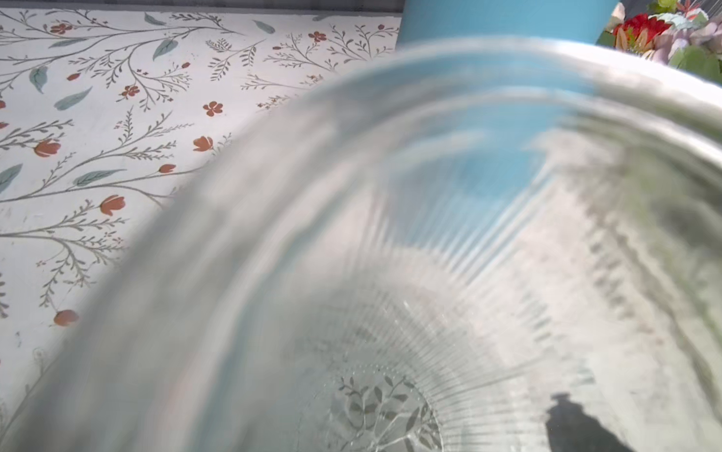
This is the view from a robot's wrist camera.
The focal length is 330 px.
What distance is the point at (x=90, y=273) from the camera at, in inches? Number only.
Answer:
8.7
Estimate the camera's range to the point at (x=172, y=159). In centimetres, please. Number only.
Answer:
27.1
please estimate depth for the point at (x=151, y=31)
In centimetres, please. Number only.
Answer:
34.8
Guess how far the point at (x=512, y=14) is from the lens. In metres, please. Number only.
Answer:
0.109
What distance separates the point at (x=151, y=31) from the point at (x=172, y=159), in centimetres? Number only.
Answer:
16.6
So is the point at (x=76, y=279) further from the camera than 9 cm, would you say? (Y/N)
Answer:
Y
